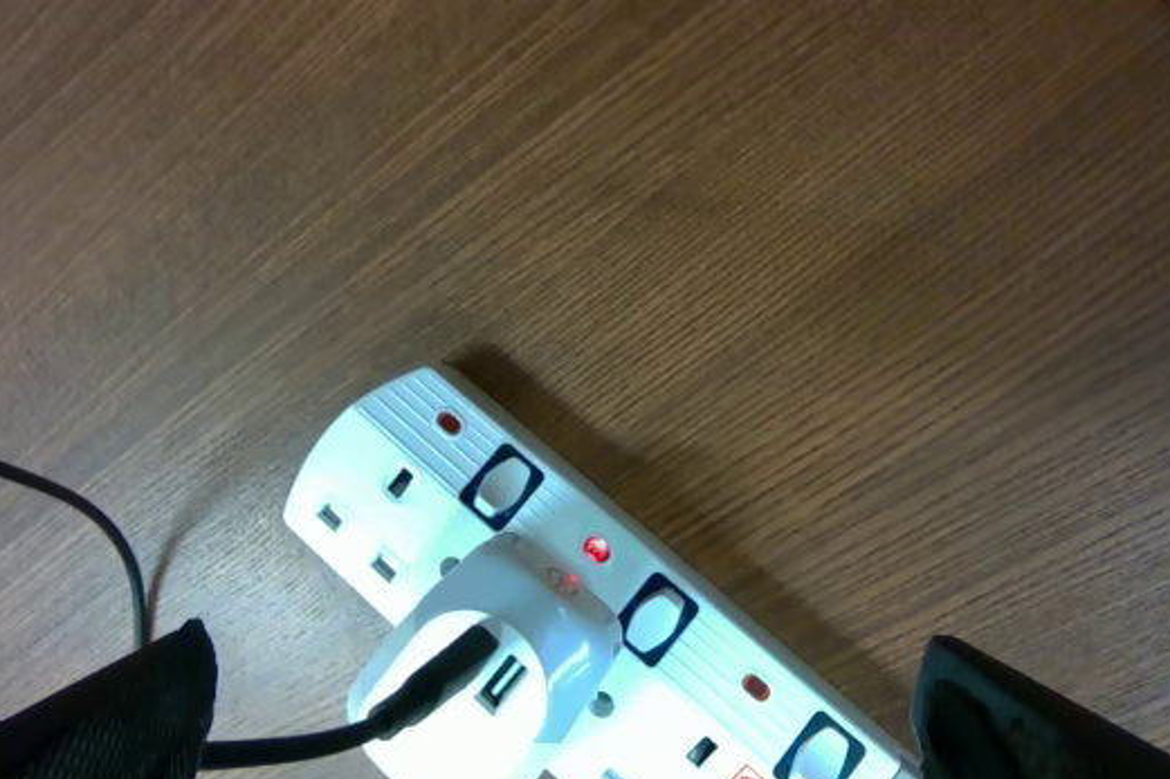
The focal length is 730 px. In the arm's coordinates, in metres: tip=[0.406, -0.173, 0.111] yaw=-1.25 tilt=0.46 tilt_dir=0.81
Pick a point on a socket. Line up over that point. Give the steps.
Socket: pixel (596, 551)
Spot straight below the gripper: (663, 511)
Gap right in the image: about -0.016 m
Gap up in the image: about -0.008 m
Image right, in the arm's axes = (cos(yaw), sin(yaw)) = (cos(-1.25), sin(-1.25)) = (0.315, -0.949)
Image up, in the arm's axes = (-sin(yaw), cos(yaw)) = (0.949, 0.315)
Move = gap right * image right + gap up * image up = -0.016 * (0.315, -0.949) + (-0.008) * (0.949, 0.315) = (-0.013, 0.013) m
New position = tip + move = (0.406, -0.173) + (-0.013, 0.013) = (0.393, -0.160) m
Length of the move = sqrt((-0.013)^2 + 0.013^2) = 0.018 m
Already lined up (within 0.02 m)? 0.018 < 0.02, so yes
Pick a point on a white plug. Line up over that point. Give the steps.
White plug: pixel (497, 667)
Spot straight below the gripper: (663, 511)
Gap right in the image: about -0.031 m
Gap up in the image: about -0.027 m
Image right, in the arm's axes = (cos(yaw), sin(yaw)) = (cos(-1.25), sin(-1.25)) = (0.315, -0.949)
Image up, in the arm's axes = (-sin(yaw), cos(yaw)) = (0.949, 0.315)
Move = gap right * image right + gap up * image up = -0.031 * (0.315, -0.949) + (-0.027) * (0.949, 0.315) = (-0.035, 0.021) m
New position = tip + move = (0.406, -0.173) + (-0.035, 0.021) = (0.371, -0.152) m
Length of the move = sqrt((-0.035)^2 + 0.021^2) = 0.041 m
Already lined up (within 0.02 m)? 0.041 >= 0.02, so no
